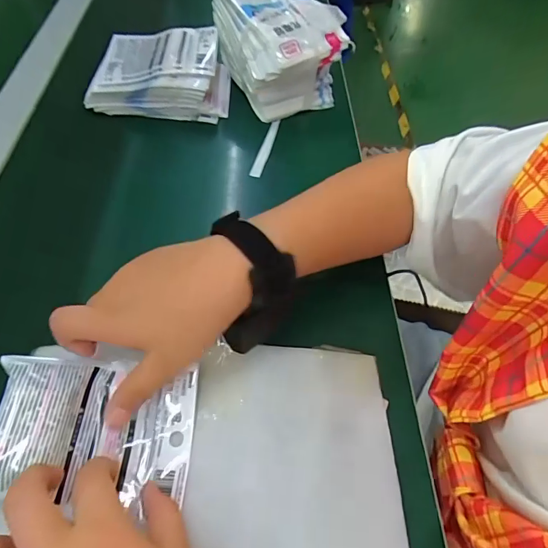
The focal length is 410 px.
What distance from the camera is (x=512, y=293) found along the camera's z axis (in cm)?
25.5

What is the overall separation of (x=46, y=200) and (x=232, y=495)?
46.7 centimetres

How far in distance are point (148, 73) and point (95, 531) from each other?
46.4 cm

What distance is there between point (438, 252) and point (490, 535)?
188 mm

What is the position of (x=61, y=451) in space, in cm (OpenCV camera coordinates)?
(-13.3, 11.1, 26.3)

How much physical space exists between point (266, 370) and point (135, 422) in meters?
0.096

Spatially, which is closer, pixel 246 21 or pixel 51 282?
pixel 246 21

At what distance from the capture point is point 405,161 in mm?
325

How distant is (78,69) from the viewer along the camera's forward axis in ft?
3.141

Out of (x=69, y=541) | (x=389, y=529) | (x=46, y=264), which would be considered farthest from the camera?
(x=46, y=264)

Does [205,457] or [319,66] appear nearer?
[205,457]

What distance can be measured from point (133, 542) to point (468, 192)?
0.284 metres

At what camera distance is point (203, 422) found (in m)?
0.287

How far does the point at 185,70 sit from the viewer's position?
1.553 feet

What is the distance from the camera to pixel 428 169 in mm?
313

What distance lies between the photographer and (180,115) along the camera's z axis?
0.498 metres

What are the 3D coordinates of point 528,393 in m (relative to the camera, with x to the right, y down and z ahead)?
(0.148, 0.069, 0.244)

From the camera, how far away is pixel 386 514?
0.279 meters

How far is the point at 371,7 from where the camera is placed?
7.682 feet

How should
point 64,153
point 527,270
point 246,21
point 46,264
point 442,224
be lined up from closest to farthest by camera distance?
point 527,270 → point 442,224 → point 246,21 → point 64,153 → point 46,264

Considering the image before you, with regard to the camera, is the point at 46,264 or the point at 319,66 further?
the point at 46,264

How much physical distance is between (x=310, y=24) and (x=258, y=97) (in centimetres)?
9.8
